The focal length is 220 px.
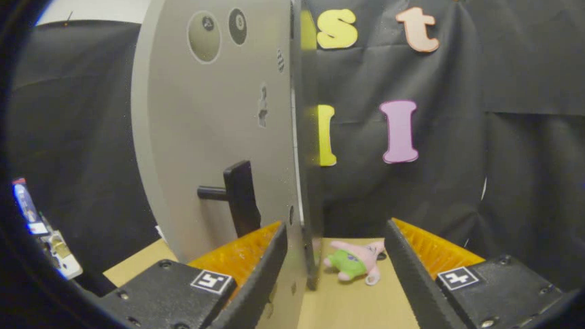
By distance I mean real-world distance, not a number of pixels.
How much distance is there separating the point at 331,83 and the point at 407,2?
0.690m

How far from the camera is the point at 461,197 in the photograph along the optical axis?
0.870 metres

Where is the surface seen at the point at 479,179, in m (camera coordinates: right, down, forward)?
(0.906, 0.112, 0.813)

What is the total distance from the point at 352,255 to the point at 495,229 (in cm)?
73.4

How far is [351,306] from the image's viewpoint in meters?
0.558

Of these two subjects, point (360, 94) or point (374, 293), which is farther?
point (360, 94)

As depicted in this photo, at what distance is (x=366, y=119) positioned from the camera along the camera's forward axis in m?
0.965

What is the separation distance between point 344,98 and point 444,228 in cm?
93.8

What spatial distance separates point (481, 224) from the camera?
79.4 centimetres

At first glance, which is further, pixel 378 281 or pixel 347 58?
pixel 347 58

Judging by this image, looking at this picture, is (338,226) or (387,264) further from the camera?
(338,226)

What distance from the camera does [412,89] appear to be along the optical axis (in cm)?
85.6

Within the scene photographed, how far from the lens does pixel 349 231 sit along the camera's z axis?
1.125 meters

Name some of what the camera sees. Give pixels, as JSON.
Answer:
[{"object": "bottle", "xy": [39, 223]}, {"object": "shoe cabinet door", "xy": [212, 115]}, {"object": "light wooden tabletop", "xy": [355, 319]}]

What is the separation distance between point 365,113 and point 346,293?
87.1 cm

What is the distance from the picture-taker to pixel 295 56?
17.08 inches

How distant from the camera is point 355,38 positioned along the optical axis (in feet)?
2.911

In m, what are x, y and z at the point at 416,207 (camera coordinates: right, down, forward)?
(0.606, 0.263, 0.970)
